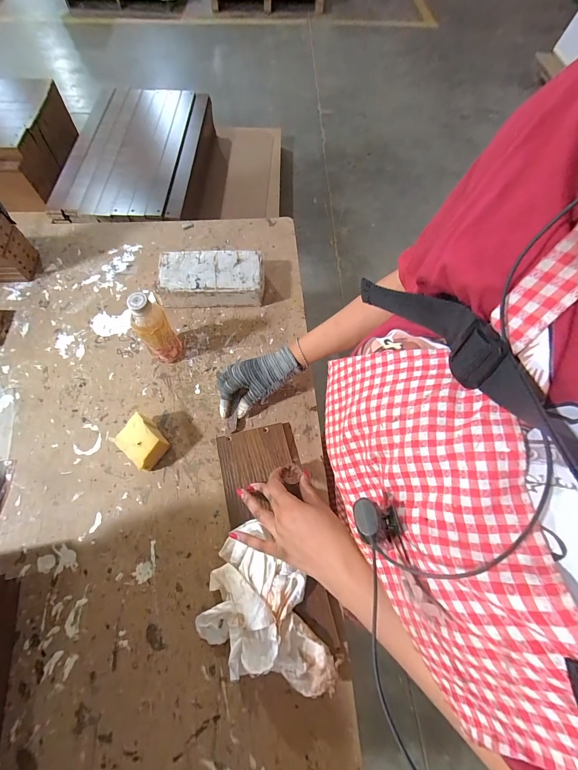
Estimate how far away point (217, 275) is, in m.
0.57
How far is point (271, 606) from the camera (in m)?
0.36
